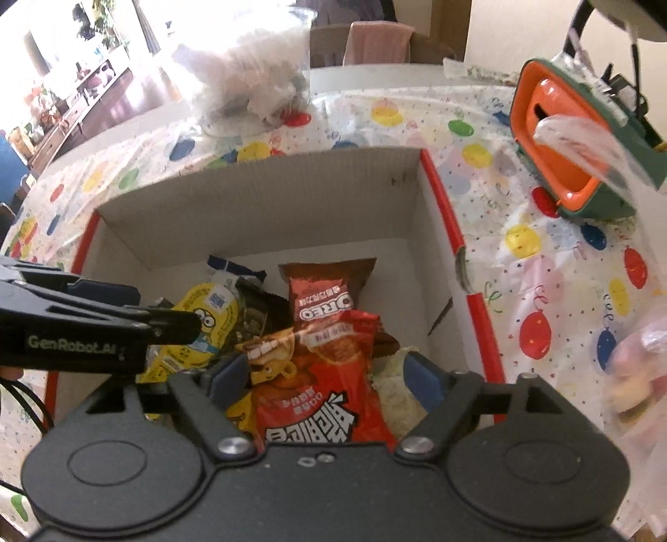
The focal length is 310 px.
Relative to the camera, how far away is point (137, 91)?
2.49 metres

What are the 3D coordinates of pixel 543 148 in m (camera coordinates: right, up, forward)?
(0.267, 0.169, 0.288)

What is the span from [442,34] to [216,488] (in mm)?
2398

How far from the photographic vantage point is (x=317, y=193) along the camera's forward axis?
24.0cm

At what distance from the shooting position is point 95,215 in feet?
0.70

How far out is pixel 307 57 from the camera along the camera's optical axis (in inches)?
13.87

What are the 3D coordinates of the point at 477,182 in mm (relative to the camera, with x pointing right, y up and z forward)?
(178, 121, 325)

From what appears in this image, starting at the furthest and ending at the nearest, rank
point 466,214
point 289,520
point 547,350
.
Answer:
1. point 466,214
2. point 547,350
3. point 289,520

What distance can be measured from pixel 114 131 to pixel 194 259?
487 mm

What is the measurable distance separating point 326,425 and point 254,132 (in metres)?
0.40

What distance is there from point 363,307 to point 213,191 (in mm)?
158

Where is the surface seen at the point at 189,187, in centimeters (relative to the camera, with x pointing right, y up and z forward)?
(-11.0, 7.7, 22.1)

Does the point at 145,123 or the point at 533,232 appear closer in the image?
the point at 533,232

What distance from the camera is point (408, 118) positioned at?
39.3 cm

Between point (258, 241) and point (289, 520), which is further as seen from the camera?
point (258, 241)

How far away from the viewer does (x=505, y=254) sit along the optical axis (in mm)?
272

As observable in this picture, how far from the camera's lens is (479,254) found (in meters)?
0.28

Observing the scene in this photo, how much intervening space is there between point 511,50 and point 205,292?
3.354 feet

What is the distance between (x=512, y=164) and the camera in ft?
1.10

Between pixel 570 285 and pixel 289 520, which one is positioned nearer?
pixel 289 520

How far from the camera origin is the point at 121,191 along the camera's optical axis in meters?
0.39

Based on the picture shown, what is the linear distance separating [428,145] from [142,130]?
0.51 meters

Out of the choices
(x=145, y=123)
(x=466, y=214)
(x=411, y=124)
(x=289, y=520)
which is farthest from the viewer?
(x=145, y=123)
